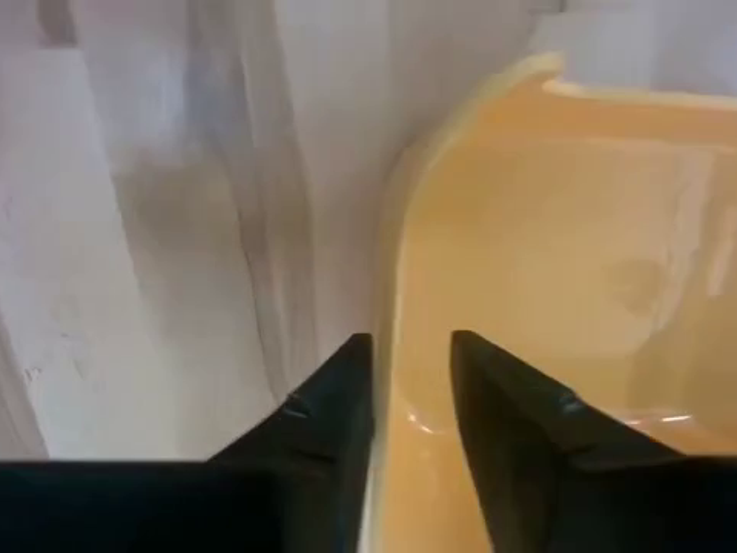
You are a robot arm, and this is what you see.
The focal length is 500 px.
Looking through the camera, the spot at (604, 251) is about 7 in away.
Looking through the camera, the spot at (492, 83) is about 6 in away.
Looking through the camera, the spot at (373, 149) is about 6 in away.
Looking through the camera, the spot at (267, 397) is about 7 in away.
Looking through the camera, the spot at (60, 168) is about 6 in away.
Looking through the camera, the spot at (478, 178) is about 6 in away.
